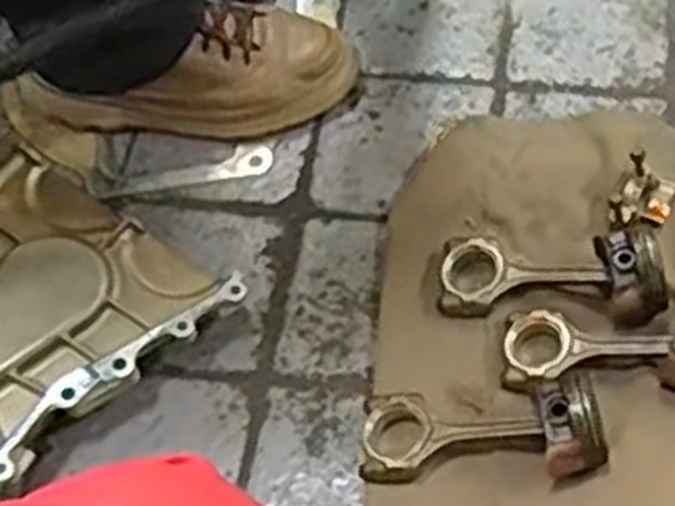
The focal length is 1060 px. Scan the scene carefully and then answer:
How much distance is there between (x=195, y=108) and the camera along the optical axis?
2.989ft

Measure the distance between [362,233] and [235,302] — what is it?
0.119 m

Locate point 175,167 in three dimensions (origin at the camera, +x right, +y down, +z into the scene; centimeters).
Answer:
(-12.5, -6.7, 92.3)

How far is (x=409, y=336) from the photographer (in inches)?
31.93

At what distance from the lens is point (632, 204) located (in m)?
0.819

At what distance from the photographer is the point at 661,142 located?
866mm

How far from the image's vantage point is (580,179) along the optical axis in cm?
85.7

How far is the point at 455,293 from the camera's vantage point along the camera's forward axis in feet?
2.668

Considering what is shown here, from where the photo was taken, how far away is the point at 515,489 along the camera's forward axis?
2.410 ft

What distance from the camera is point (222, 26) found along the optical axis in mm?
889

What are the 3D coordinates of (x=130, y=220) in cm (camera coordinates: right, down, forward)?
(-15.2, -2.3, 87.4)

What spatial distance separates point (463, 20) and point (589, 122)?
0.510ft

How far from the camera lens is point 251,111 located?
3.007 ft

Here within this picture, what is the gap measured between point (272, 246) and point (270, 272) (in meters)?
0.023

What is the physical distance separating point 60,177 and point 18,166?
30mm

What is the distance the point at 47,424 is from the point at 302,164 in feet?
0.929

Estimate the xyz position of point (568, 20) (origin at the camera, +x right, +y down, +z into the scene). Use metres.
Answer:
(0.205, -0.208, 0.945)
